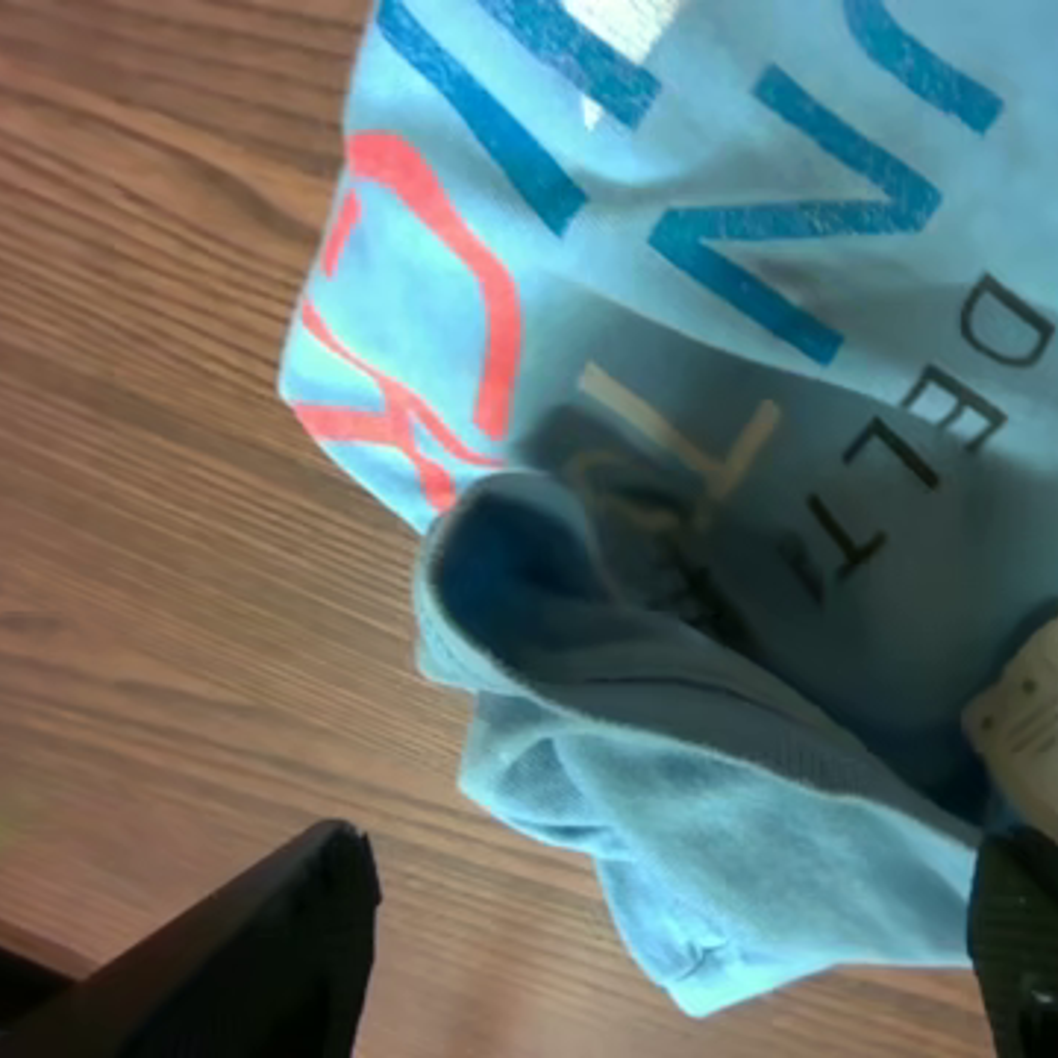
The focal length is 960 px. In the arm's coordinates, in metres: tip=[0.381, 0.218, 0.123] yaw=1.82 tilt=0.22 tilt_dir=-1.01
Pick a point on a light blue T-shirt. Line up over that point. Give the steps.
Light blue T-shirt: pixel (871, 324)
Going straight down, the gripper lands at: (770, 516)
Gap right in the image ≈ 0.014 m
Gap up in the image ≈ 0.034 m
Image right, in the arm's axes = (cos(yaw), sin(yaw)) = (cos(1.82), sin(1.82)) = (-0.247, 0.969)
Image up, in the arm's axes = (-sin(yaw), cos(yaw)) = (-0.969, -0.247)
Move = gap right · image right + gap up · image up = 0.014 · (-0.247, 0.969) + 0.034 · (-0.969, -0.247) = (-0.036, 0.005) m
Goal = tip + move = (0.381, 0.218) + (-0.036, 0.005) = (0.345, 0.223) m
Length of the move = √((-0.036)² + 0.005²) = 0.036 m
Lined up before moving (within 0.02 m)? 0.036 ≥ 0.02, so no
